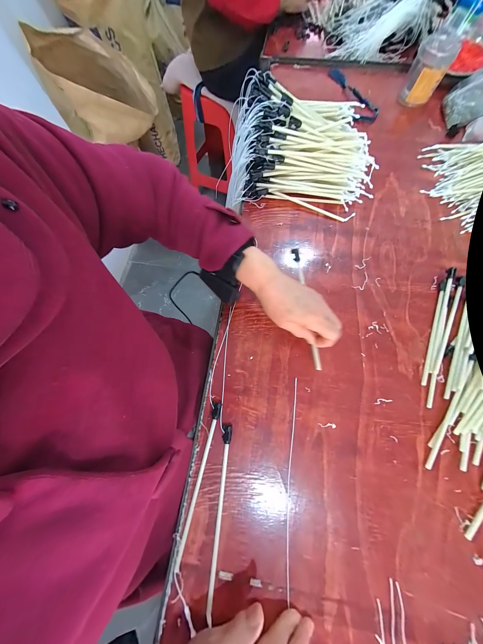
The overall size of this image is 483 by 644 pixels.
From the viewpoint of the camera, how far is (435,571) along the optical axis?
253 millimetres

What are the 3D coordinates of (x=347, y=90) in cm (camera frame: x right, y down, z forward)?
(29.3, -63.9, 56.1)

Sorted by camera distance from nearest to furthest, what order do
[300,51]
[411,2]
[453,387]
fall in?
[453,387]
[411,2]
[300,51]

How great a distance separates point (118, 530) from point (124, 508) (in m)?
0.012

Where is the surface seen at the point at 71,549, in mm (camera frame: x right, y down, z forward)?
(-94, 126, 113)

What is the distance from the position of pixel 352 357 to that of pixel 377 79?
83.7cm

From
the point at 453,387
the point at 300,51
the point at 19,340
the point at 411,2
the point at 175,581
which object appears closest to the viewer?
the point at 19,340

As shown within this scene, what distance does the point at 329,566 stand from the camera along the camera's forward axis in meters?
0.256

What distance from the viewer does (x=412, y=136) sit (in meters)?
0.513

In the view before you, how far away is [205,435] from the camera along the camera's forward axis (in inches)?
11.96

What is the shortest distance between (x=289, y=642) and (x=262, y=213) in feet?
2.025

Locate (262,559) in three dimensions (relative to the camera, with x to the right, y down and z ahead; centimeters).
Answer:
(2.7, 30.2, 25.9)

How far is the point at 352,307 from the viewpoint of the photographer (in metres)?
0.364

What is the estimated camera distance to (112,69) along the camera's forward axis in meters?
0.866

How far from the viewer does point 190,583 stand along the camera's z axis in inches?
9.99

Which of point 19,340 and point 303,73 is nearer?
point 19,340

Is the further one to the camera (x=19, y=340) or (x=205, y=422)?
(x=205, y=422)

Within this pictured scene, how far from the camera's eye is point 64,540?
0.367 feet

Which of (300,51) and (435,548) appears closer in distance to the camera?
(435,548)

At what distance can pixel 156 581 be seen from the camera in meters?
0.287

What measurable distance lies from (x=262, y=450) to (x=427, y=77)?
2.974 feet

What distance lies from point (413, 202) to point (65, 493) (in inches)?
26.45

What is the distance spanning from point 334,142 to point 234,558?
0.691 m
